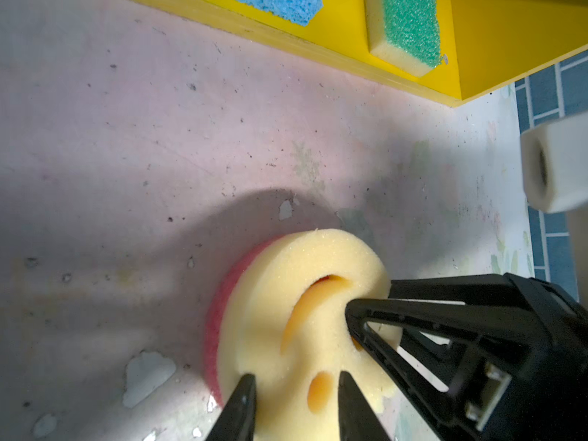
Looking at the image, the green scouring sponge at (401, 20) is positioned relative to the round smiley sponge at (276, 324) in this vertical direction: up.
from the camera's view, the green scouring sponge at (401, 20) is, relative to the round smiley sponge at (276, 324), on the right.
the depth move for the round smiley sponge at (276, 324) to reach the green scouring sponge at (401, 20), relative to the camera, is farther
